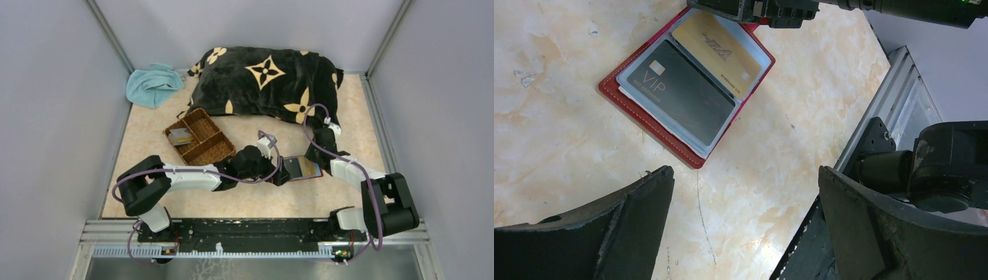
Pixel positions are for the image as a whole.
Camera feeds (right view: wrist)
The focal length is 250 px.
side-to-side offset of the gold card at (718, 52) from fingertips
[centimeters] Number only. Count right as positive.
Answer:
-2.6
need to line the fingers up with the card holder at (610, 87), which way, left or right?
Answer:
left
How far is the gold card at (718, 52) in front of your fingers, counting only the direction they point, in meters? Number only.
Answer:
0.139
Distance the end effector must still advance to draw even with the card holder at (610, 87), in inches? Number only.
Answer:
2.8
